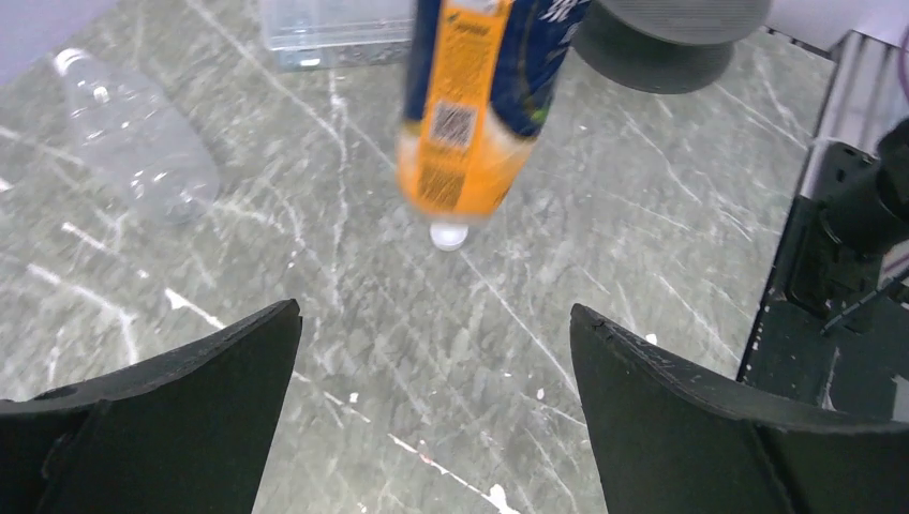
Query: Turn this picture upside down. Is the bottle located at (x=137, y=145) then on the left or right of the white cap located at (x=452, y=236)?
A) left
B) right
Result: B)
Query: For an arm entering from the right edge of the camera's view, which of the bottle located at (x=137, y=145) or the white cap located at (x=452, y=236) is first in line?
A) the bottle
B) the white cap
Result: B)
